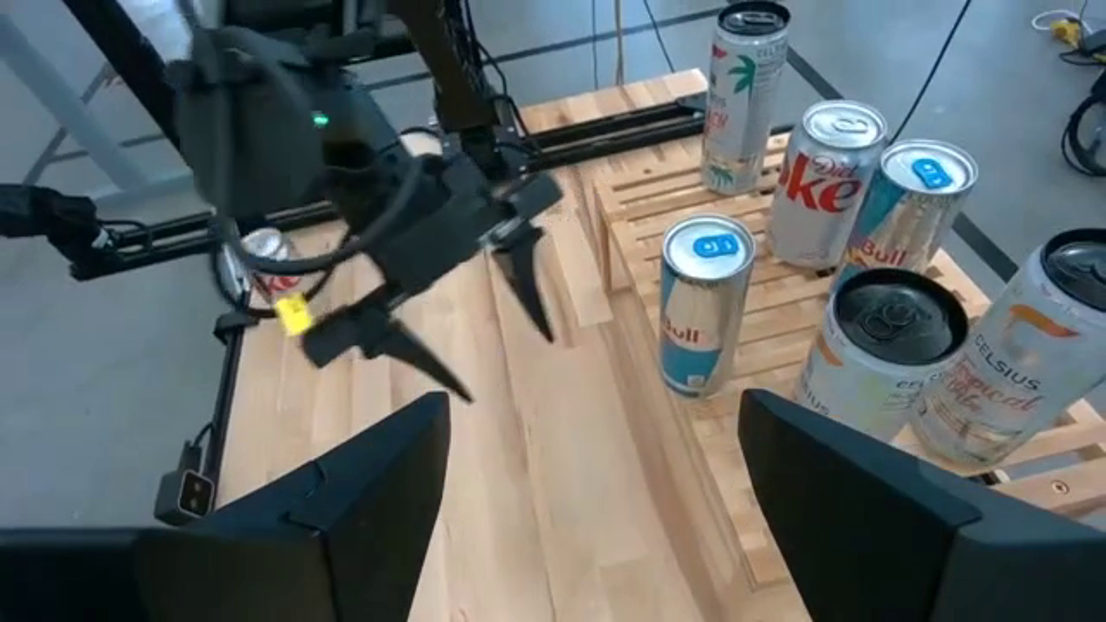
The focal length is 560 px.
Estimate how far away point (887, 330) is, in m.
0.248
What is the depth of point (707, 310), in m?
0.325
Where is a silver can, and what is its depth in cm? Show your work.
Pixel: (750, 31)
Endpoints: (708, 93), (774, 101)
Size in the image = √((774 - 708)² + (101 - 93)²) = 66 px
Actual size ≈ 5.3 cm
Depth = focal length × actual size / size in the image = 560 × 5.3 / 66 = 45.0 cm
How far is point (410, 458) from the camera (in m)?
0.082
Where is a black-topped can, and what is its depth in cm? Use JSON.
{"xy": [892, 336], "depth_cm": 24.5}
